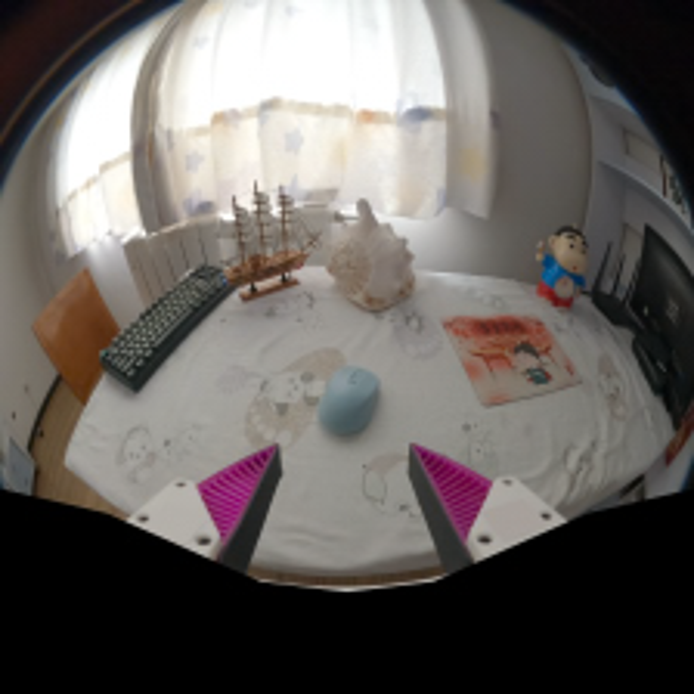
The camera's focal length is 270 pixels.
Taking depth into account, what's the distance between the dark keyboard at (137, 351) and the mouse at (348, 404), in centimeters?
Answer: 35.3 cm.
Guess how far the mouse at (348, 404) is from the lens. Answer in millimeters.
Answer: 305 mm.
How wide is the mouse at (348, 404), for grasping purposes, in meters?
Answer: 0.059 m.
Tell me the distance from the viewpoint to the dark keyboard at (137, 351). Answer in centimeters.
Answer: 34.5 cm.
